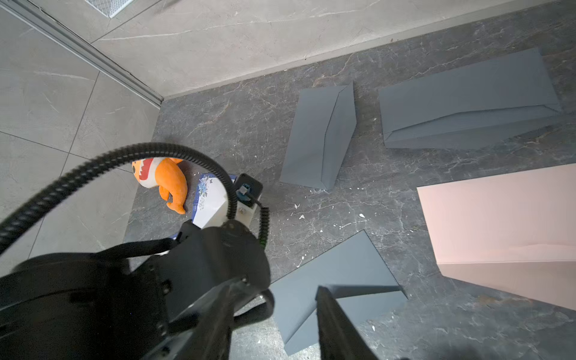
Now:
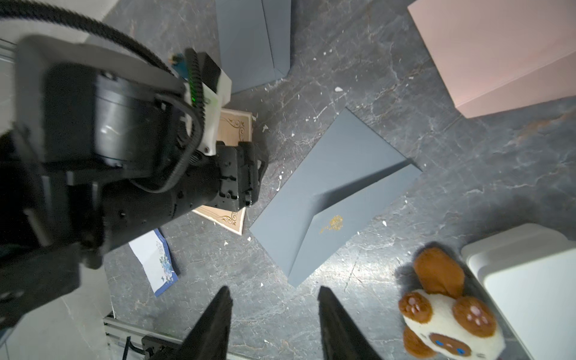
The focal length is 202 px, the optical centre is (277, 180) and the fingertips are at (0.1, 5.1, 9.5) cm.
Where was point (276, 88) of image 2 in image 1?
[318, 194]
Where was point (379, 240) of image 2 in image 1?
[366, 341]
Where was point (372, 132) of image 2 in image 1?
[378, 255]
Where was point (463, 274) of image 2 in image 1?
out of view
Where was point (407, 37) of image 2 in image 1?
[413, 204]
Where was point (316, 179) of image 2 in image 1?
[329, 271]
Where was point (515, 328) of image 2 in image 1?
out of view
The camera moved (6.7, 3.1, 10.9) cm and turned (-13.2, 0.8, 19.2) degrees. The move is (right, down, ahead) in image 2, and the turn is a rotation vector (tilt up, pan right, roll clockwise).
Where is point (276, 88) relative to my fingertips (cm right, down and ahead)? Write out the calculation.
Match in image 1: (318, 194)
Lens distortion: small, but non-square pixels can throw off triangulation
Estimated depth ≈ 28.7 cm
Right of the camera ≈ -0.1 cm
Down from the camera ≈ -12.2 cm
Offset = (right, down, depth) - fingertips = (-0.1, -12.2, 28.7) - (0.1, 5.1, 9.5) = (-0.2, -17.3, 19.2) cm
Between the fingers? no
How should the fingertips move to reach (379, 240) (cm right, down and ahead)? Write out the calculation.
Match in image 1: (366, 341)
Lens distortion: small
Corrected for the turn = (366, 341) rotated by (13.2, -0.8, -19.2) degrees = (387, 245)
Shift in x = 387 - 379 = 8 px, too small to triangulate
Estimated depth ≈ 24.4 cm
Right of the camera ≈ 12.4 cm
Down from the camera ≈ 6.8 cm
Offset = (right, down, depth) - fingertips = (12.4, 6.8, 24.4) - (0.1, 5.1, 9.5) = (12.3, 1.7, 14.9) cm
Between the fingers? no
